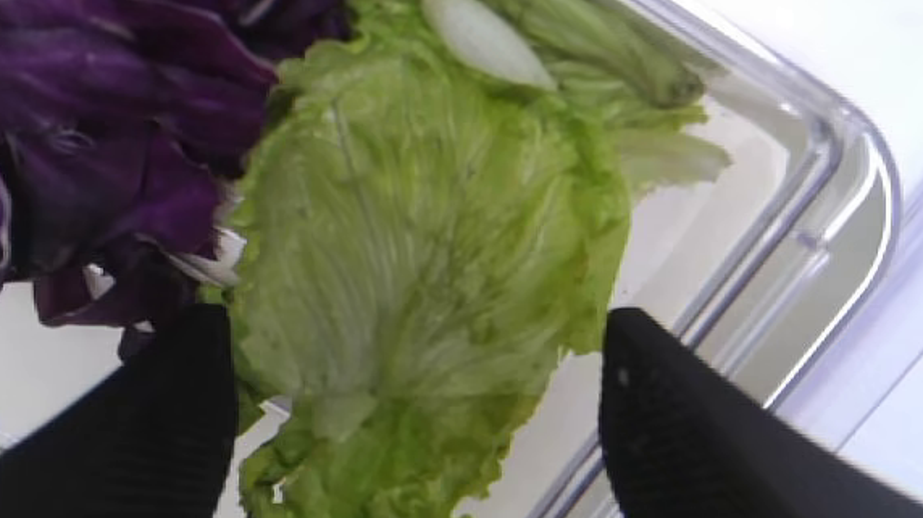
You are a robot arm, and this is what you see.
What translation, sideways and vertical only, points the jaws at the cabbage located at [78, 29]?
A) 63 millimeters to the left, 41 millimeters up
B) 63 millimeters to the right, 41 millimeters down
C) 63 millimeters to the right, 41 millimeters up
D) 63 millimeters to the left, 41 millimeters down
A

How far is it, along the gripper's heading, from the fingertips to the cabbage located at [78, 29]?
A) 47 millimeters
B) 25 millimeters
A

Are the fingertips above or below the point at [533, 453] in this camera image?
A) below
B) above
B

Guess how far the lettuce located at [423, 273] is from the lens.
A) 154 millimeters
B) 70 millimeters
A

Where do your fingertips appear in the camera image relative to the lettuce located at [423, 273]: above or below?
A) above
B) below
B

